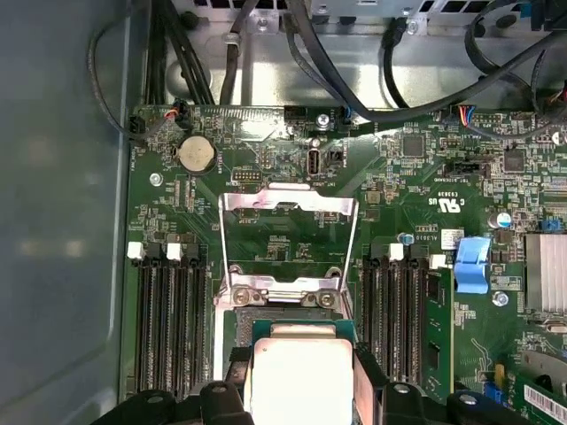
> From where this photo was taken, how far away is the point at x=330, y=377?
5.7 in
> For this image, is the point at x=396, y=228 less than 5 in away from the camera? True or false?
false
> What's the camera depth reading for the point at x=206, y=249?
7.8 in
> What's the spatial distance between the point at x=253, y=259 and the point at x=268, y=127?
3.0 in
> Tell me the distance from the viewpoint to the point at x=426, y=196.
7.8 in
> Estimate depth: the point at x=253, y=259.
7.8 in
